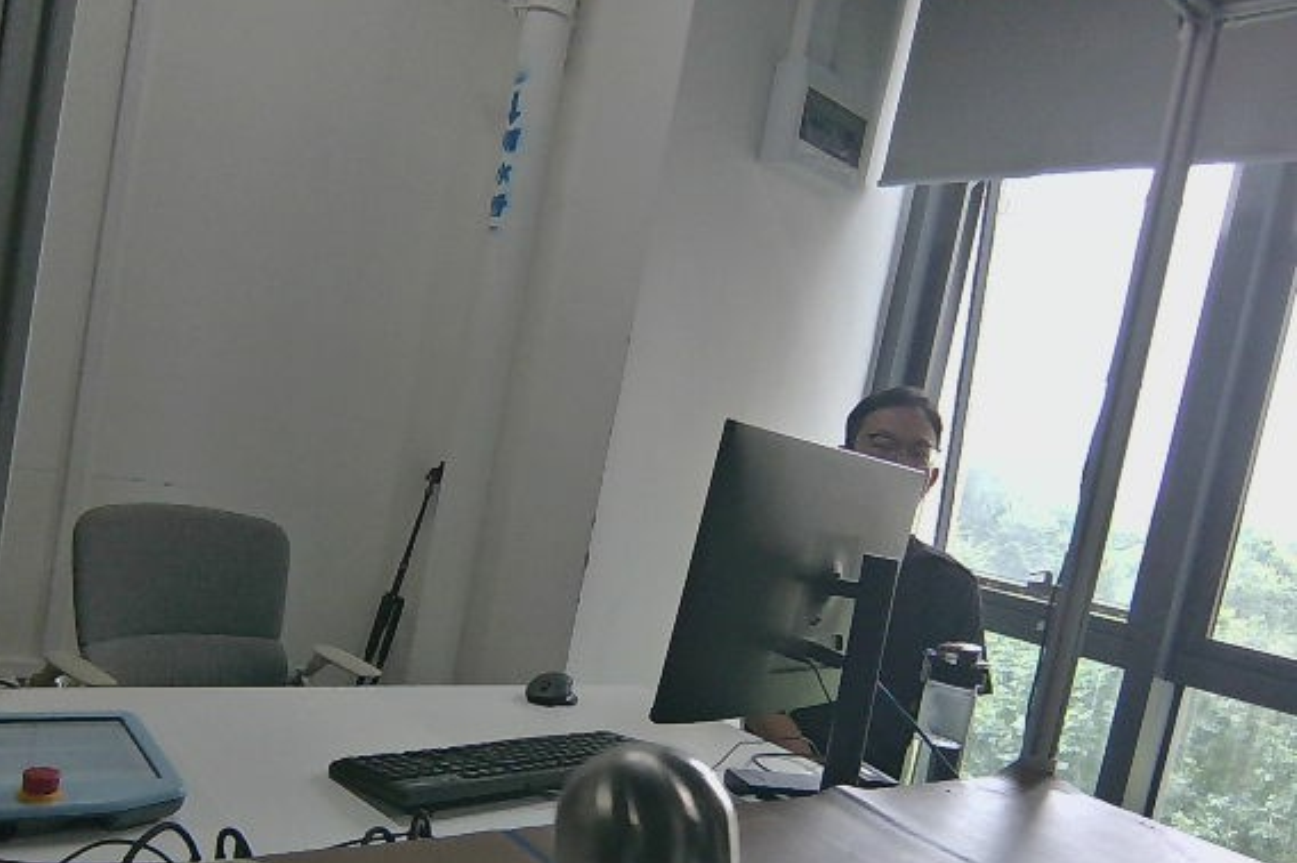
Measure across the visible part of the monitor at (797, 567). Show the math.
True size ≈ 31.1 cm
Opposite edges: (761, 712), (828, 449)
Size in the image = √((828 - 761)² + (712 - 449)²) = 271 px
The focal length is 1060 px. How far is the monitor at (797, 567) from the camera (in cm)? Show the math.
Distance from the camera = focal length × true size / size in the image = 1060 × 31.1 / 271 = 121.6 cm
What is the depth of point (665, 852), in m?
0.123
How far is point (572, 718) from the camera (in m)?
1.548
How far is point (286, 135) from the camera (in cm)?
256.5
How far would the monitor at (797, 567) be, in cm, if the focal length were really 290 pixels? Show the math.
Distance from the camera = focal length × true size / size in the image = 290 × 31.1 / 271 = 33.3 cm
